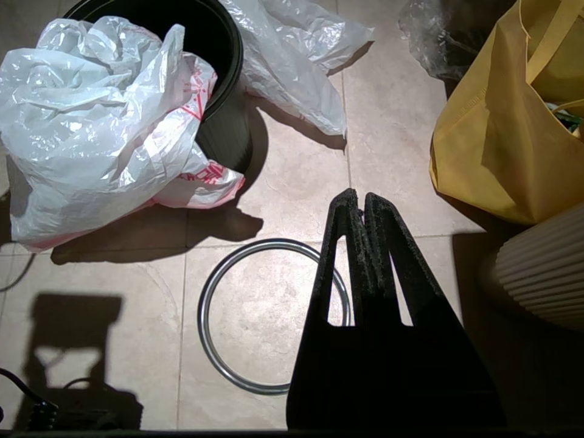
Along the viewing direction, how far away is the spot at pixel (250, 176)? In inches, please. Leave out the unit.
30
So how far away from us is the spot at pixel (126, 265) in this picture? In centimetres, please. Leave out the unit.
72
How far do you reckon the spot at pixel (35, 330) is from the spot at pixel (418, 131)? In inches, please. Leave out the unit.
31
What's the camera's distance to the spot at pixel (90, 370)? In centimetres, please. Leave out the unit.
67
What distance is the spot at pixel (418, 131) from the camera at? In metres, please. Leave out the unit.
0.77
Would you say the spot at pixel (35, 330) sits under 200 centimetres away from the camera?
yes
